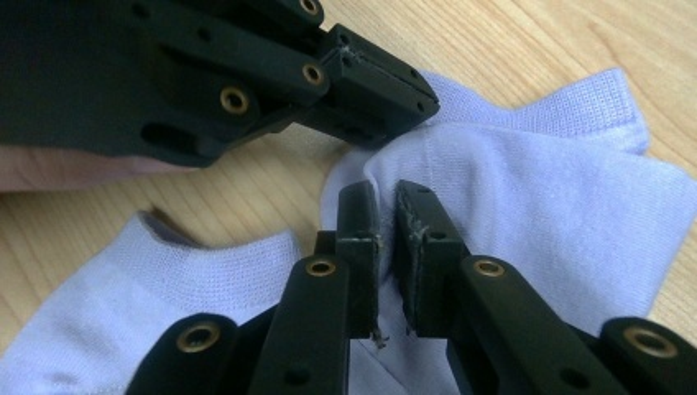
Pixel 636,190 and pixel 76,135: which is further from the camera?
pixel 636,190

what depth is pixel 441,303 at
In m, please. Just the number.
0.073

between pixel 375,116 and pixel 692,135 which is further from camera
pixel 692,135

Please report the distance between the lens and pixel 415,160. In m, please. Just the number.
0.098

What distance separates pixel 444,198 from the camera? In m, please. Just the number.
0.098

